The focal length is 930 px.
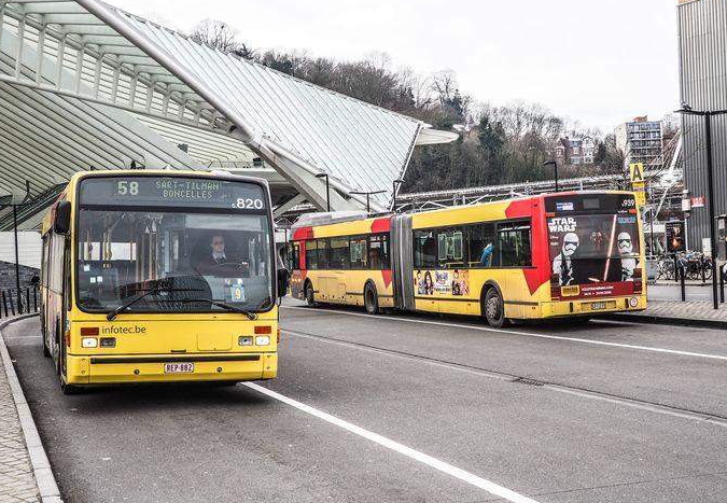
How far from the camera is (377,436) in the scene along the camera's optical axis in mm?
8231

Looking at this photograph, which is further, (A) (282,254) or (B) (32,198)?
(B) (32,198)

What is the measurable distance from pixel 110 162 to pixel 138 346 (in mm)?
51062

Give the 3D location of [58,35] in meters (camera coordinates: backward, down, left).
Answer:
(-38.15, -8.97, 12.63)

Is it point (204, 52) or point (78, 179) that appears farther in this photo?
point (204, 52)

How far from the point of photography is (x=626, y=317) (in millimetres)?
21787

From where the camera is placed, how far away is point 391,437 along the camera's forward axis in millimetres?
8179

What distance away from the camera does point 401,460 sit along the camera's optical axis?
724 cm

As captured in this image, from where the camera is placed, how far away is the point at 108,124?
53.3 metres

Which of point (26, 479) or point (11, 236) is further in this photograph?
point (11, 236)

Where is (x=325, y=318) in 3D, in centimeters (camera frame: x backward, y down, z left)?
(-2577, 186, 105)

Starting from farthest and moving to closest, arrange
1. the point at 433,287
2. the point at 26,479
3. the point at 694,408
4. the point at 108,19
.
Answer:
the point at 108,19, the point at 433,287, the point at 694,408, the point at 26,479

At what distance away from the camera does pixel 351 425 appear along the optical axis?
882 centimetres

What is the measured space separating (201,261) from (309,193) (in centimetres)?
4986

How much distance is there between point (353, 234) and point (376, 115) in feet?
169

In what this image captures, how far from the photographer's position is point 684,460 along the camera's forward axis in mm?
7003

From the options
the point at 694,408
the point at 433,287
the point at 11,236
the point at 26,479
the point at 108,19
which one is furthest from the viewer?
the point at 11,236

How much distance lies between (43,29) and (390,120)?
45881mm

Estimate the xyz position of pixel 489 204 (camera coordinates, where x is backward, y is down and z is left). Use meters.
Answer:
(-20.69, -1.06, -2.81)

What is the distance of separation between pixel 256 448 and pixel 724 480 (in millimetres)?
3704

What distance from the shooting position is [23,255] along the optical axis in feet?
187

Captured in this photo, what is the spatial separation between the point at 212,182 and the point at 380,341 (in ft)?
25.4

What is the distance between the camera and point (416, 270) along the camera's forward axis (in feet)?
79.2
